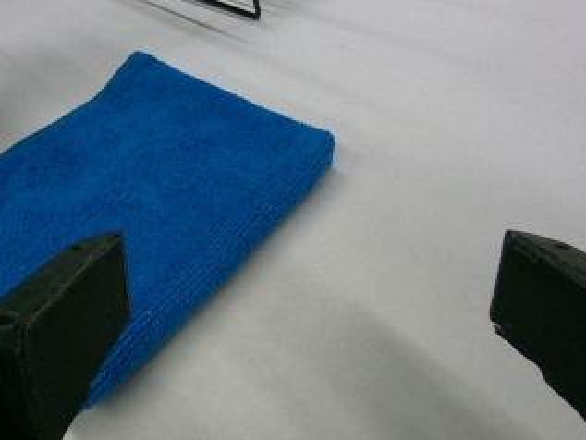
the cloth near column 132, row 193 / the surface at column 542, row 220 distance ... 17.9 centimetres
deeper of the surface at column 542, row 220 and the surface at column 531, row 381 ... the surface at column 542, row 220
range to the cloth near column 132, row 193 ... 18.8 centimetres
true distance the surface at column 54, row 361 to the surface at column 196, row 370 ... 8.8 centimetres
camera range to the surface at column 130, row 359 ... 13.9 centimetres
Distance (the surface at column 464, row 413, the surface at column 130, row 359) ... 11.2 centimetres
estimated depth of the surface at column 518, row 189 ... 17.8 centimetres
